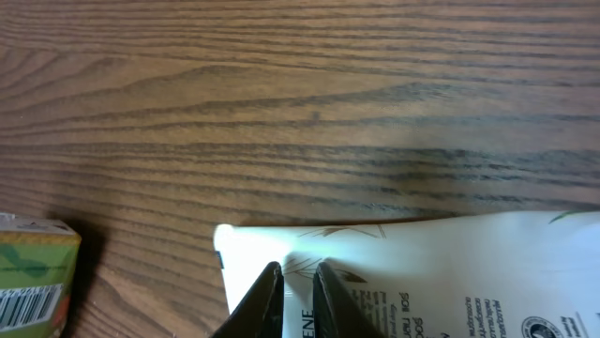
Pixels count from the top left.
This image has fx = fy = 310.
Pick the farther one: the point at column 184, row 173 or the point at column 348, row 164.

the point at column 184, row 173

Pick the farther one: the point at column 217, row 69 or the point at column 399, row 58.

the point at column 217, row 69

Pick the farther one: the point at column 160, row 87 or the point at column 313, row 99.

the point at column 160, row 87

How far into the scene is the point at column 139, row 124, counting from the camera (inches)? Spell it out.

seven inches

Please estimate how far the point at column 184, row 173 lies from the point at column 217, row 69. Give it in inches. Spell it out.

two inches

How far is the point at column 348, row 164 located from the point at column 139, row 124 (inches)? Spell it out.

five inches

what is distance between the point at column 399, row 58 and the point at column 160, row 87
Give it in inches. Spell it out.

five inches

